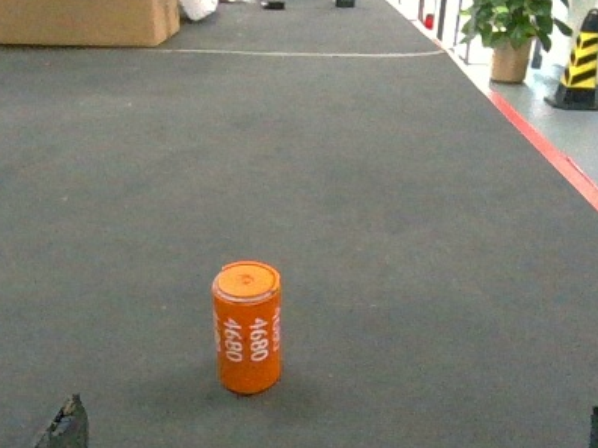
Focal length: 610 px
Between pixel [518, 216] and pixel [168, 68], the object deeper in the scene is pixel [168, 68].
Between pixel [126, 331] and pixel [438, 162], the object deeper in the scene is pixel [438, 162].
Between pixel [272, 195] and pixel [450, 139], the object deeper in the scene is pixel [450, 139].
Between pixel [168, 68] and pixel [272, 195], the distance is 73.5 cm.
The camera is separated from pixel [46, 269] by 54.8 cm.
